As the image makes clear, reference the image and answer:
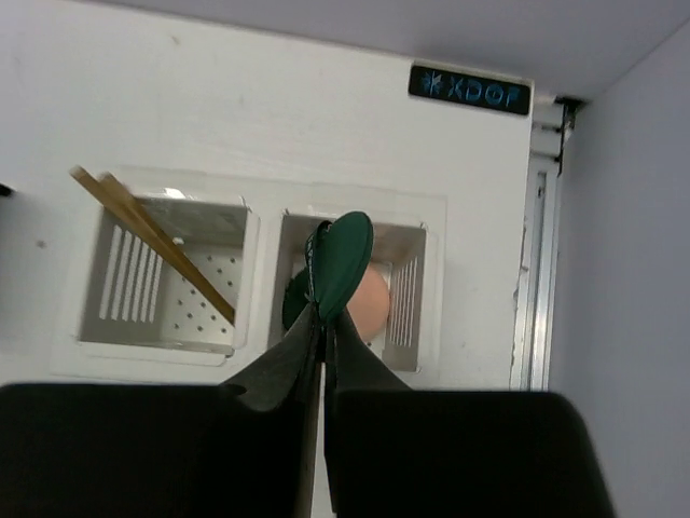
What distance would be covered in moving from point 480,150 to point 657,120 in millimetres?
128

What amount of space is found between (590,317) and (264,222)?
283 mm

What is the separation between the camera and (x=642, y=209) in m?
0.310

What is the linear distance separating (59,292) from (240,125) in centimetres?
19.8

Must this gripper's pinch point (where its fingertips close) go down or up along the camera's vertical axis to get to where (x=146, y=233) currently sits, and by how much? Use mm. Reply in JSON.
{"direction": "up", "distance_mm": 33}

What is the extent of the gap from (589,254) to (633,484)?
0.177 m

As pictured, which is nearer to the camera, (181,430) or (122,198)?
(181,430)

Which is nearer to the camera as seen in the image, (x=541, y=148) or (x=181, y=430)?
(x=181, y=430)

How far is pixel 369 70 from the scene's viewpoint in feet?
1.225

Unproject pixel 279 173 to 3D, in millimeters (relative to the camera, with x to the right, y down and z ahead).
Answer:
(-55, -77, 355)

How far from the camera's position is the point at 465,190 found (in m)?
0.363

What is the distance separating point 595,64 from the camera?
35.0 centimetres

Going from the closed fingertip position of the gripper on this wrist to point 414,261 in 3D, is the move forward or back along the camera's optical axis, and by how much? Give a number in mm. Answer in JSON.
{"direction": "forward", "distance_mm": 91}

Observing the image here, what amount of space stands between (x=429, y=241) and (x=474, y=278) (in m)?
0.149

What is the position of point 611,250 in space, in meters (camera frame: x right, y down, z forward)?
(0.213, -0.012, 0.334)

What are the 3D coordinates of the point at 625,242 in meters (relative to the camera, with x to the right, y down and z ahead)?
(0.215, -0.018, 0.320)

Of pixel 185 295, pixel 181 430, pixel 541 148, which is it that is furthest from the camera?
pixel 541 148

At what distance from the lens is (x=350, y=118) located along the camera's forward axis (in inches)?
14.41

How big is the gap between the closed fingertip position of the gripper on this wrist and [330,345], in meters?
0.047

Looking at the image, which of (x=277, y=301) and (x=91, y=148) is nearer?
(x=277, y=301)

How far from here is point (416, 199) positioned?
22.3cm

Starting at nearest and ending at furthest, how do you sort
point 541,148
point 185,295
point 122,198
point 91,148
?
point 122,198
point 185,295
point 91,148
point 541,148

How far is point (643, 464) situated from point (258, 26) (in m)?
0.444

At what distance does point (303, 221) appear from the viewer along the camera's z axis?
0.746 feet

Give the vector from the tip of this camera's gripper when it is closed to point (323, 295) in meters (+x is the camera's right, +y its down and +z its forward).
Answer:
(0.000, -0.007, -0.017)

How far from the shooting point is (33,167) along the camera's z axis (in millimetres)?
344

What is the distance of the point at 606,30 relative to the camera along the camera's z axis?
315 millimetres
